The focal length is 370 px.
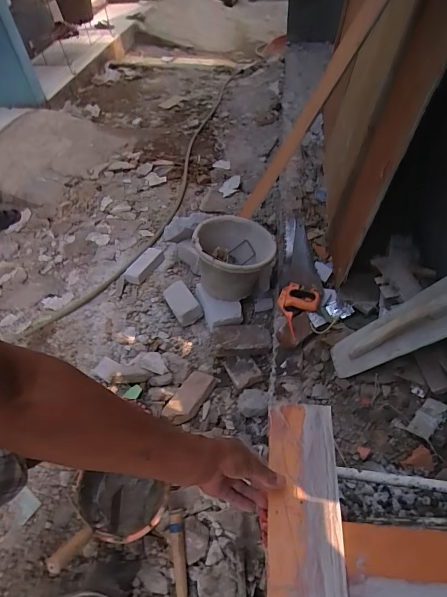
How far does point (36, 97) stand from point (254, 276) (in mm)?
1918

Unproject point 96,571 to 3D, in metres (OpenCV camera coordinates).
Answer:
(-0.337, 0.723, 0.988)

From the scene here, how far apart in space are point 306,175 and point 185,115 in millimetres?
1079

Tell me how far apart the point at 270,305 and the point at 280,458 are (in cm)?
90.9

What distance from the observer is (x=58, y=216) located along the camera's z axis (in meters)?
1.90

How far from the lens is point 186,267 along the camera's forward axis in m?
1.57

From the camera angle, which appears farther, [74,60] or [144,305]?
[74,60]

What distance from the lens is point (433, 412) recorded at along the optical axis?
100.1 cm

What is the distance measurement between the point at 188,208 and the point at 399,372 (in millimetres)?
1215

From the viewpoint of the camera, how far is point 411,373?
1093 mm

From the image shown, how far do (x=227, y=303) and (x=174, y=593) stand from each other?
871 mm

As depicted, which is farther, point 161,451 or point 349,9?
point 349,9

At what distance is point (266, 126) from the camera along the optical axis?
2.34 metres

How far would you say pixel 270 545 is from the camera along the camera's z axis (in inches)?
20.25

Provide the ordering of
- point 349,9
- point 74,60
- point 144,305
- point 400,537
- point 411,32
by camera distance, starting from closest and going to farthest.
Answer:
1. point 400,537
2. point 411,32
3. point 144,305
4. point 349,9
5. point 74,60

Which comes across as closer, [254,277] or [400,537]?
[400,537]

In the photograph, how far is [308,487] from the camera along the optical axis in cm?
54.4

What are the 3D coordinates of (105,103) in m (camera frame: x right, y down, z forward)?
(-0.774, -1.275, 2.441)

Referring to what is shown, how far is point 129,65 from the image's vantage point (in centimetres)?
247.3

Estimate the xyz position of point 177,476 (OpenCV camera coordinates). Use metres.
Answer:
(-0.056, 0.217, 0.454)

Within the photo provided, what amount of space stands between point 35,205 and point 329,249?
58.77 inches

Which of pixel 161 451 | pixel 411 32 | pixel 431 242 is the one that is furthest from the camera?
pixel 431 242

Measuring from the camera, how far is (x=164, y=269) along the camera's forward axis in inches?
63.50
